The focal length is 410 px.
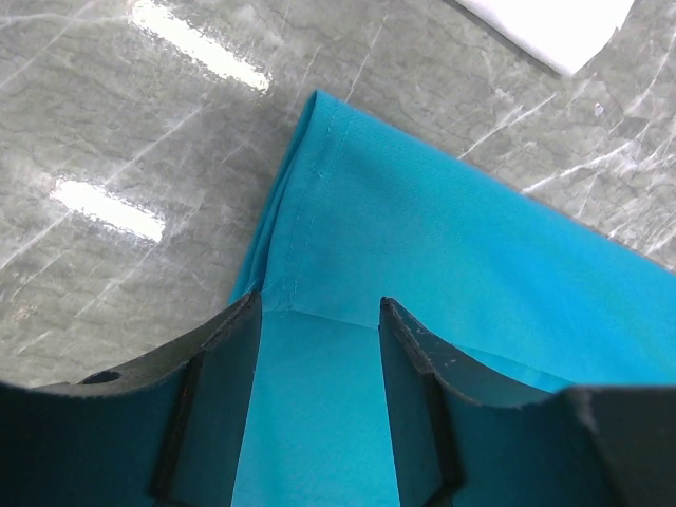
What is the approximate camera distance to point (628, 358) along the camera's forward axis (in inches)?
12.23

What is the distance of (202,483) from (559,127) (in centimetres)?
25.3

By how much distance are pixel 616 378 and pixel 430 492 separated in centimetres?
31.7

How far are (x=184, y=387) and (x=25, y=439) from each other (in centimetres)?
3.5

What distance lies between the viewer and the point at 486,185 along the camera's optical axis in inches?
9.10

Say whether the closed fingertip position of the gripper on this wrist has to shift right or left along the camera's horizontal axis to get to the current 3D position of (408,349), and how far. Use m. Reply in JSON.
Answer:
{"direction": "right", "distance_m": 0.022}

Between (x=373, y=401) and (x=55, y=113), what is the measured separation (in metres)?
0.231

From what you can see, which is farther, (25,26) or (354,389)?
(354,389)

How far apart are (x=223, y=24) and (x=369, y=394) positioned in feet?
0.720

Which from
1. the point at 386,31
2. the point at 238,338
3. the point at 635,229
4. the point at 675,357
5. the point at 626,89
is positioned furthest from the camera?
the point at 675,357

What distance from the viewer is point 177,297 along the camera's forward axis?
21.2 cm

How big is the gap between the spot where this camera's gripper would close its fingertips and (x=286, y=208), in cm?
7.3

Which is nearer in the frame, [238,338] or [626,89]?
[238,338]

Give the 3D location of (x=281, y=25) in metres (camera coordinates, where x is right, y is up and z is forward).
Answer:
(-0.025, 0.103, 0.183)

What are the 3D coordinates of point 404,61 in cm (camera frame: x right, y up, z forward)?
(3.3, 9.6, 20.3)

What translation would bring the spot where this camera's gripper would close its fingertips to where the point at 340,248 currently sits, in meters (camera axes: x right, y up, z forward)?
(0.008, 0.022, 0.068)

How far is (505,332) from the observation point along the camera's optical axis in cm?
26.7

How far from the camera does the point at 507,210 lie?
23.8 centimetres

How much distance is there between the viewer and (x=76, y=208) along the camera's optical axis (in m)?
0.186

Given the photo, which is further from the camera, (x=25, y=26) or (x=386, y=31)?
(x=386, y=31)

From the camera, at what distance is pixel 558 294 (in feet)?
0.876

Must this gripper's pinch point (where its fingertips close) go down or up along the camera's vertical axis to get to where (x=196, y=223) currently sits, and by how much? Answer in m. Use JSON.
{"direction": "up", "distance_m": 0.034}

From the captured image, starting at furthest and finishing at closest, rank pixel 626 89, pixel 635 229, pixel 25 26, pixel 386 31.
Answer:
1. pixel 635 229
2. pixel 626 89
3. pixel 386 31
4. pixel 25 26

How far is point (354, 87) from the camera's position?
201 millimetres

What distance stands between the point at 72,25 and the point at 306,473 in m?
0.276

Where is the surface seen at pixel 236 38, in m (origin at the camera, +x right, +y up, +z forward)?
(-0.044, 0.096, 0.180)

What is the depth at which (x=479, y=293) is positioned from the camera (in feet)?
0.816
